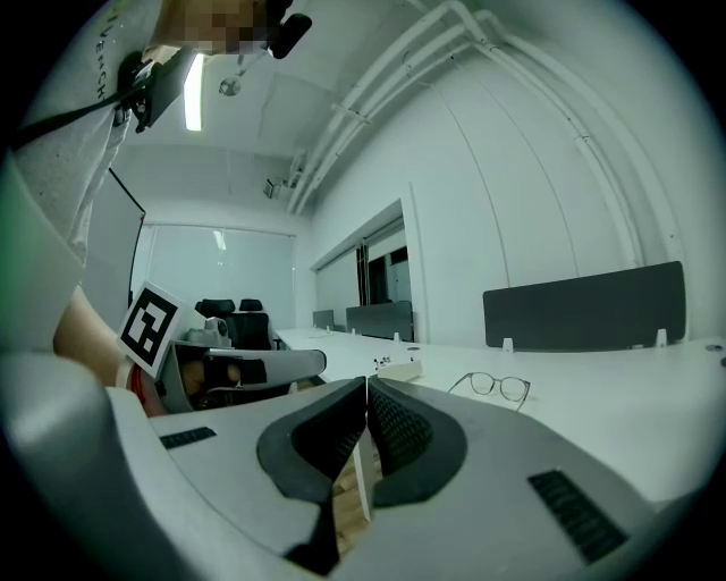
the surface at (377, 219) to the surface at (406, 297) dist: 0.8 m
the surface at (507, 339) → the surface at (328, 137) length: 2.3 m
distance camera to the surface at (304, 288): 2.9 m
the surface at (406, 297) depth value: 1.5 m
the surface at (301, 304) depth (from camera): 2.8 m
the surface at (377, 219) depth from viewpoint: 1.5 m
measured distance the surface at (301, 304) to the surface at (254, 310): 0.8 m
